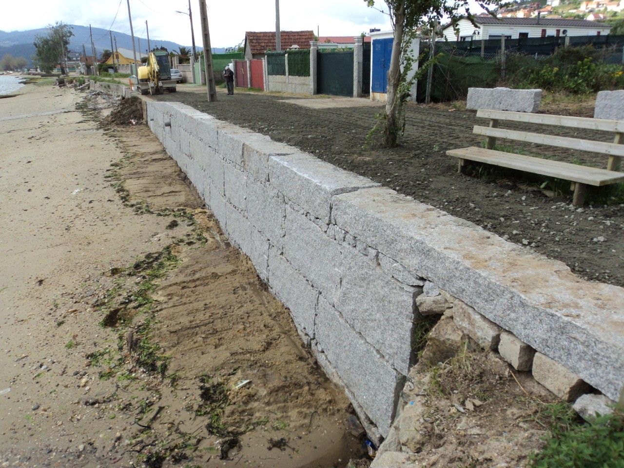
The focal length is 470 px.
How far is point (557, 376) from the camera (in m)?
1.888
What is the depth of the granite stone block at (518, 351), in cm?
207.0
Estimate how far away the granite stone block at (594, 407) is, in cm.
172.9
